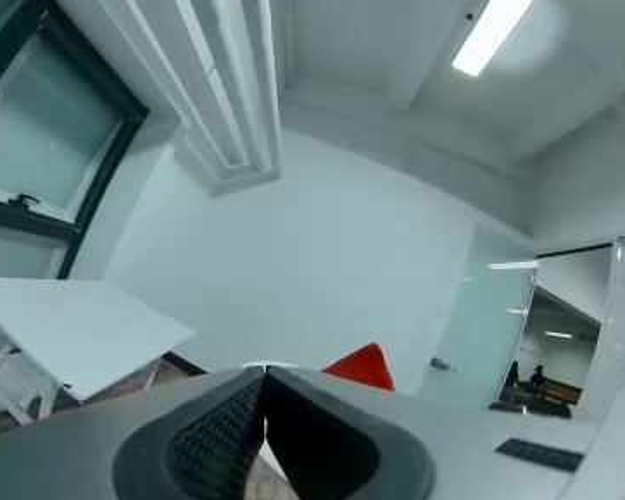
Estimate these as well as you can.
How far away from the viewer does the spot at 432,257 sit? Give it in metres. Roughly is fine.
2.33
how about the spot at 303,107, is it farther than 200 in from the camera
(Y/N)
N
